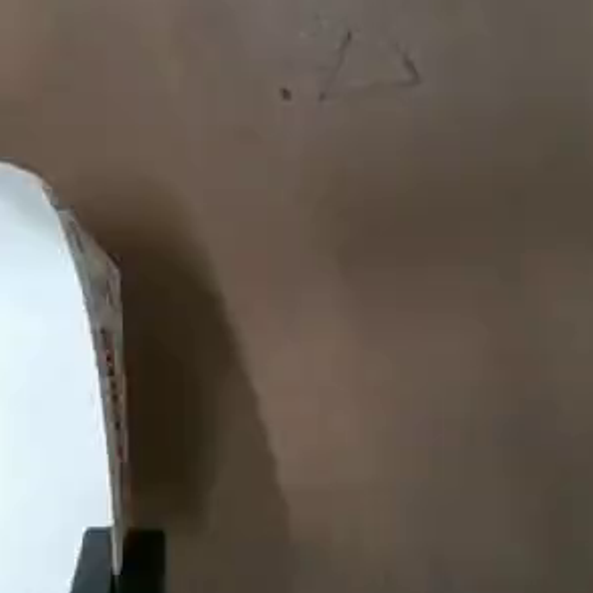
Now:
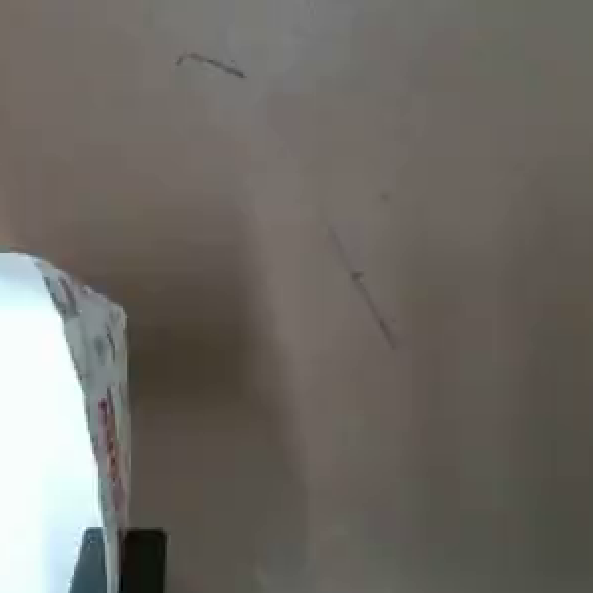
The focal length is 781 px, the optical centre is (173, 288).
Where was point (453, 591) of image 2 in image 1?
out of view
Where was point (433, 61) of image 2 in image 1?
out of view
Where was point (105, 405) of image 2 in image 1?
moved
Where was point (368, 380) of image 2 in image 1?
out of view
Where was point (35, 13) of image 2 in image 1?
out of view
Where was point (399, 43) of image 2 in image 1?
out of view
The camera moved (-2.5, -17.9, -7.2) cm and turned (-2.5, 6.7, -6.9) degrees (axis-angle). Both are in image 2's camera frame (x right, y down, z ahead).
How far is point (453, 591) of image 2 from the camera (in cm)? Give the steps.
Same point in image 1: out of view, so can't triangulate
Depth by eye ~ 23.0 cm
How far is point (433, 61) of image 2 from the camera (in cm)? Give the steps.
Same point in image 1: out of view, so can't triangulate
Depth by eye ~ 20.5 cm
